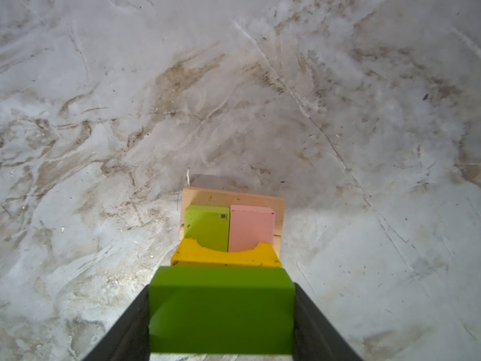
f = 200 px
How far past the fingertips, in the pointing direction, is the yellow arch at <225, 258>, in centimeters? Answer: The yellow arch at <225, 258>: 1.7 centimeters.
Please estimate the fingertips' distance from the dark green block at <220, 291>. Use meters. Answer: It measures 0.017 meters.
